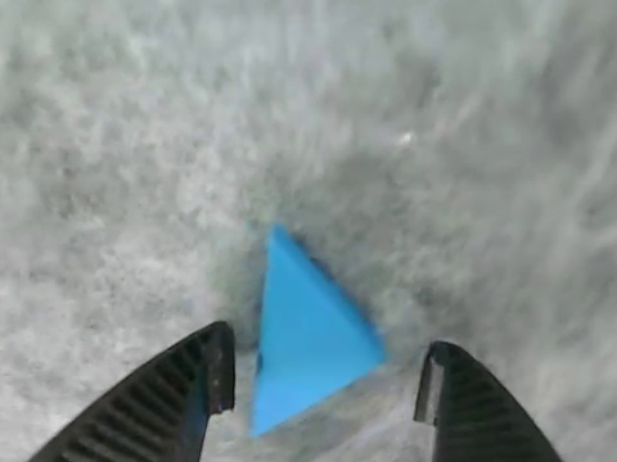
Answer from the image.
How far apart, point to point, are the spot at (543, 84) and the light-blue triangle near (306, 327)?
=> Straight-line distance, the spot at (543, 84) to the light-blue triangle near (306, 327): 5.9 centimeters.
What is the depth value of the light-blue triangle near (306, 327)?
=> Relative to the camera, the light-blue triangle near (306, 327) sits at a depth of 11.1 centimeters.
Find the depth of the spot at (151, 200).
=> Judging by eye, the spot at (151, 200) is 10.4 centimeters from the camera.
